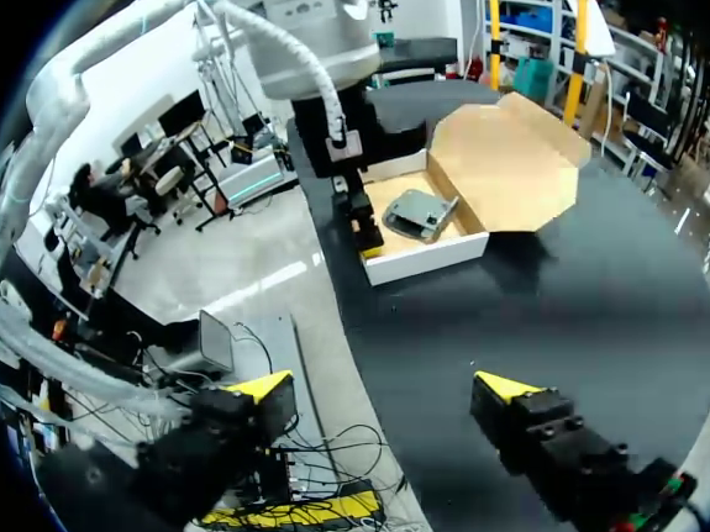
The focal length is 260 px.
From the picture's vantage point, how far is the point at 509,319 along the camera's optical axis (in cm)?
24.0

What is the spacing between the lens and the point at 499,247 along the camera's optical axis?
0.967 ft

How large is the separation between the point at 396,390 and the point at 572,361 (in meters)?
0.20

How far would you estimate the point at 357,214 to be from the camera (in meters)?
0.24

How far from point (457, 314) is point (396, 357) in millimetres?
80

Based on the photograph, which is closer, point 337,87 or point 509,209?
point 337,87

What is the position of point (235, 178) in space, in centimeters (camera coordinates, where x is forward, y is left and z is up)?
(154.5, 81.6, 59.1)

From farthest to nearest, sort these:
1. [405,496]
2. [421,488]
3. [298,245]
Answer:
1. [298,245]
2. [405,496]
3. [421,488]

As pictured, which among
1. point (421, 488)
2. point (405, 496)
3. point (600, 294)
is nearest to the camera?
point (421, 488)

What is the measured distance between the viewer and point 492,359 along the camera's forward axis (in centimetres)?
22.2

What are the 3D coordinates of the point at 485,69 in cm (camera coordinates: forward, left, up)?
(238.2, -164.8, 267.3)

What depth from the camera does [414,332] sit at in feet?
0.85

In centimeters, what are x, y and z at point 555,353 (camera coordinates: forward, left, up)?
(20.3, -21.1, -9.3)

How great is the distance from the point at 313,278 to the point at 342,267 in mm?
976

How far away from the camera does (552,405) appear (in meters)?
0.05

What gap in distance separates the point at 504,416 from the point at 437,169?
357mm

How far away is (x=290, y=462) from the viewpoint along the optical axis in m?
0.71

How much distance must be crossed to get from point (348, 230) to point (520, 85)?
286.6 cm

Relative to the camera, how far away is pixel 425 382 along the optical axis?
8.92 inches

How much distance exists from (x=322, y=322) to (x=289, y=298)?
0.24 metres

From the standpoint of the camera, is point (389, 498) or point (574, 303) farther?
point (389, 498)

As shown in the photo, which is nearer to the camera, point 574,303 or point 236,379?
point 574,303

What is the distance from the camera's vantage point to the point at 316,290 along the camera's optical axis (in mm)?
1235
